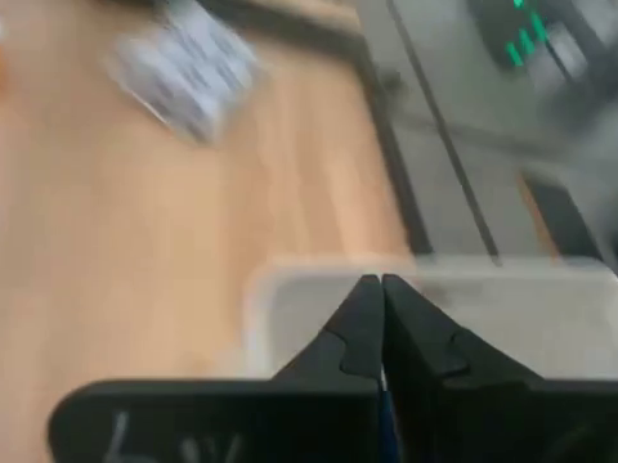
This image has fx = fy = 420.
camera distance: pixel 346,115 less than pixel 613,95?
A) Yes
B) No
A

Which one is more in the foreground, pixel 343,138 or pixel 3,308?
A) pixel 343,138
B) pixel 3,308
B

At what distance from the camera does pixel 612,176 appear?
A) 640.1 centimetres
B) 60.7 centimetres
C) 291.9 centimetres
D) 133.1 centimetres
C

